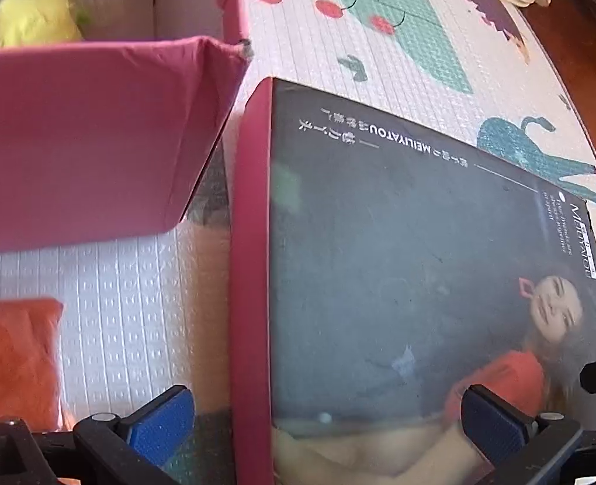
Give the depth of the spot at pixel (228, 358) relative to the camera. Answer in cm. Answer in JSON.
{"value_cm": 17.6}

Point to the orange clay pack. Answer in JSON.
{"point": [8, 364]}

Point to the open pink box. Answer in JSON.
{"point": [40, 153]}

